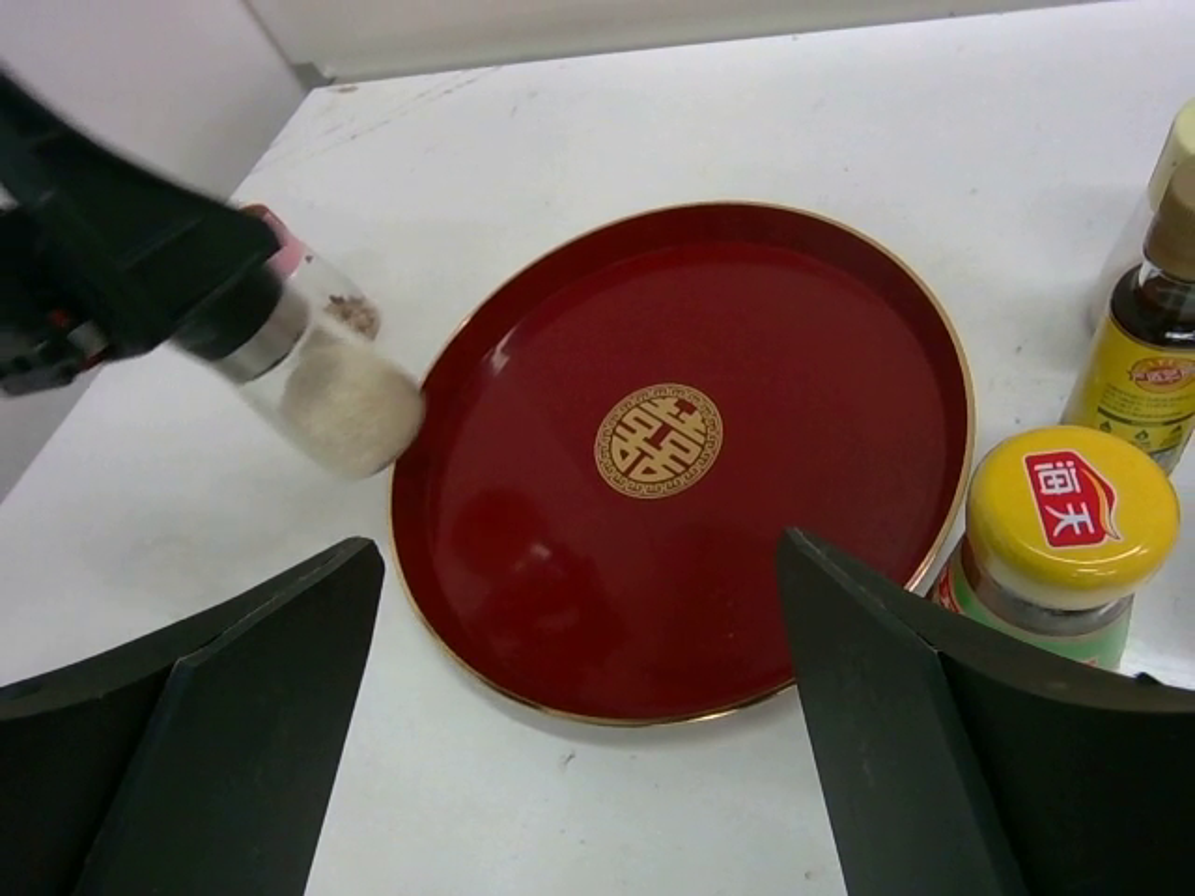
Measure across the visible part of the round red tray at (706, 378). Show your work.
Actual size: about 29.4 cm
Edge pixels: (447, 647), (908, 270)
Size in pixels = sqrt((908 - 447)^2 + (647 - 270)^2) = 596 px
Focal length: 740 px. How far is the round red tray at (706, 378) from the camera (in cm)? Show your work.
Distance = focal length * actual size / size in pixels = 740 * 29.4 / 596 = 36.5 cm
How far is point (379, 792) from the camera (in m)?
0.350
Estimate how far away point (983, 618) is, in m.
0.156
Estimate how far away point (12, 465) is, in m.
0.602
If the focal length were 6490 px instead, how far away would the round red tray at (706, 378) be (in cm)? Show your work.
Distance = focal length * actual size / size in pixels = 6490 * 29.4 / 596 = 320.1 cm
